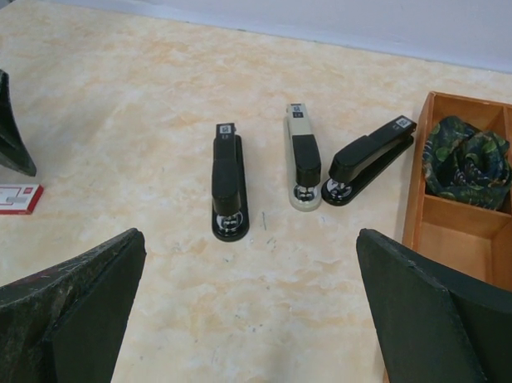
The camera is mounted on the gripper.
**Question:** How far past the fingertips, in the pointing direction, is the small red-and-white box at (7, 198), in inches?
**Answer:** 7.5 inches

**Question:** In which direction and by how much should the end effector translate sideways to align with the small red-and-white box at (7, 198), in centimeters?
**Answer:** left by 30.8 centimeters

